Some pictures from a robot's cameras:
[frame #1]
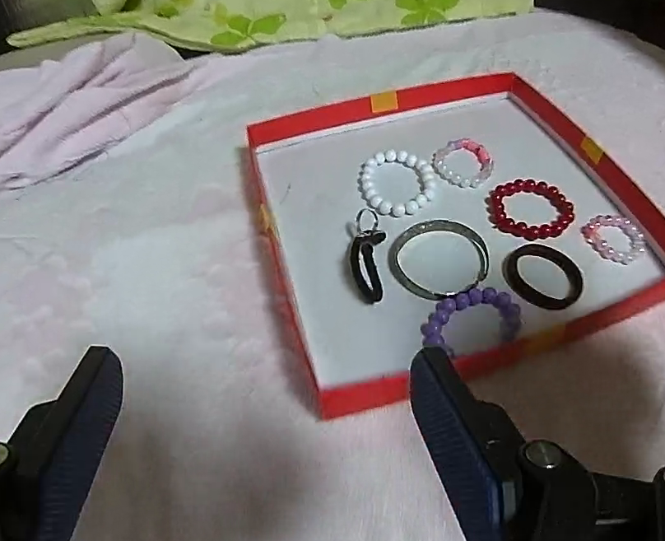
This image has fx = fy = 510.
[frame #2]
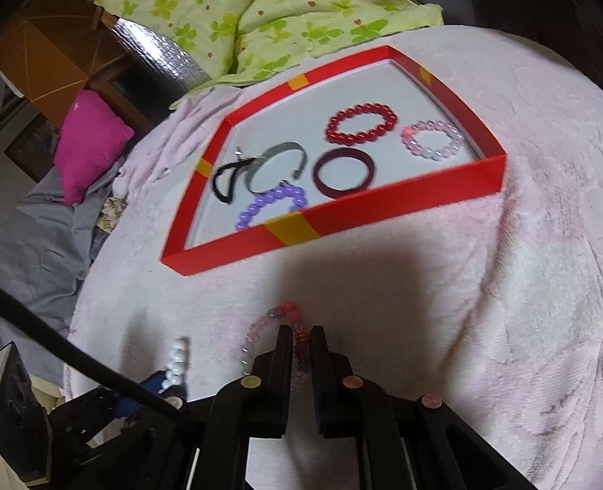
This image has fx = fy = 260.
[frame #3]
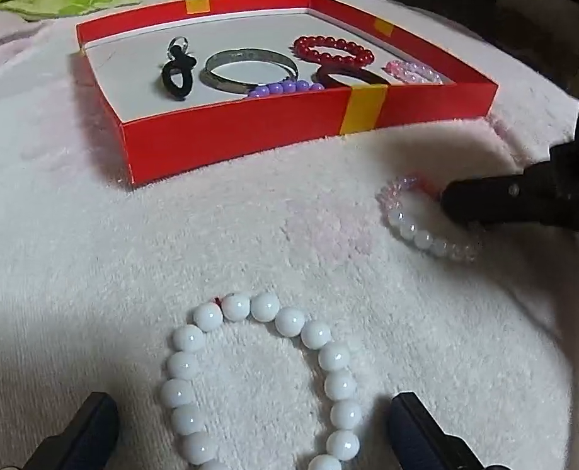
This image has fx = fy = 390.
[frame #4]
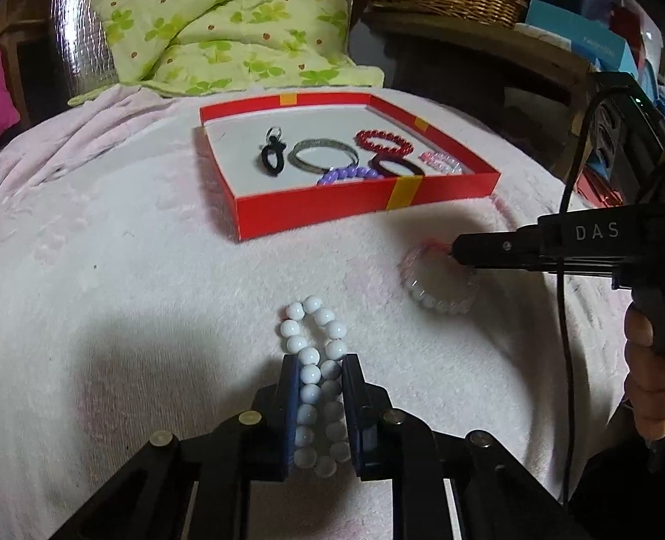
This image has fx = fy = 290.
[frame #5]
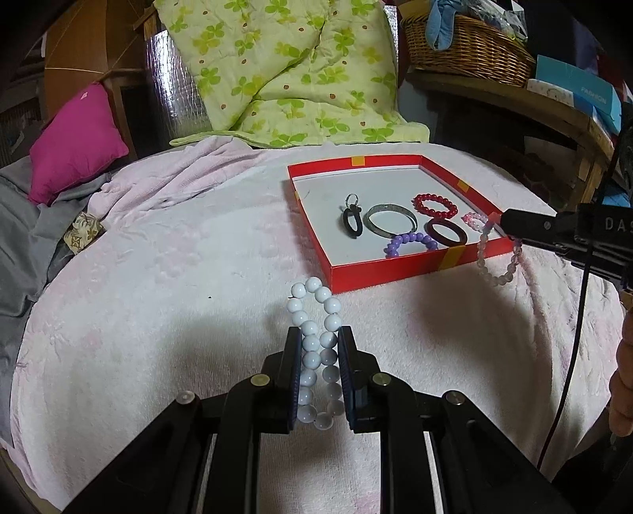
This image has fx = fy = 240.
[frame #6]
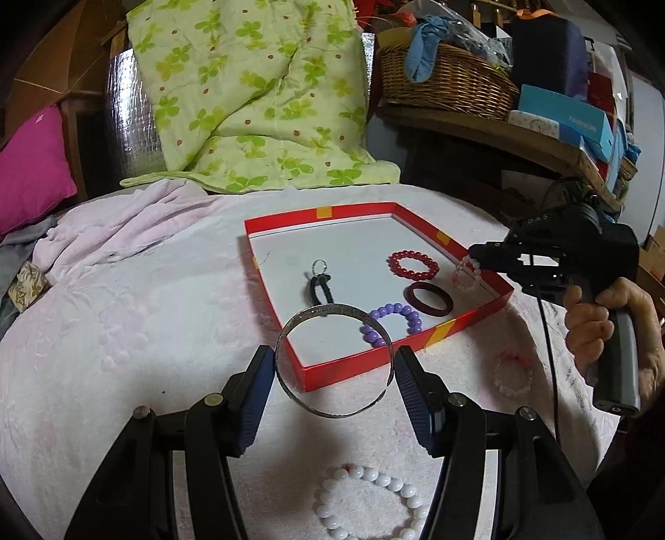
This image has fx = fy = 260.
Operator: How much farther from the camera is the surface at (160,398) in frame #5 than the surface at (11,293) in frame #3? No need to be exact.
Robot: 22 millimetres
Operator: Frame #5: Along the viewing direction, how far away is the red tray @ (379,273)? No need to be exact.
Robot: 204 millimetres
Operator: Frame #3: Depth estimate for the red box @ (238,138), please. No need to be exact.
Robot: 177 millimetres
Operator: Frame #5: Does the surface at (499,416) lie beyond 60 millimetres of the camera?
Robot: yes
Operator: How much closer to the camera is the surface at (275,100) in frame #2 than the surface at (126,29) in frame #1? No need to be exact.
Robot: 272 millimetres
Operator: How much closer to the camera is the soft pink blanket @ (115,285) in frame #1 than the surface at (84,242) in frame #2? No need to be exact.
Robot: 224 millimetres
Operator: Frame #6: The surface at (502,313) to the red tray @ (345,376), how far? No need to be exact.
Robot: 212 millimetres
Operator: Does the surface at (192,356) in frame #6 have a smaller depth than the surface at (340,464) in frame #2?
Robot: no
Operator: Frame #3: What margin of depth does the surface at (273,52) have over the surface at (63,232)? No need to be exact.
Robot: 111 millimetres
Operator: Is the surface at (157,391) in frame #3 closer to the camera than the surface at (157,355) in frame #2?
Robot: yes
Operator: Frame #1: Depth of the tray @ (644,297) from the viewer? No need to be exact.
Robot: 267 millimetres
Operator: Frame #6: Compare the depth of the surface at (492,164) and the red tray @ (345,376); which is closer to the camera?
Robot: the red tray @ (345,376)
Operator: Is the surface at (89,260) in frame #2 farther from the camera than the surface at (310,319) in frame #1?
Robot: yes
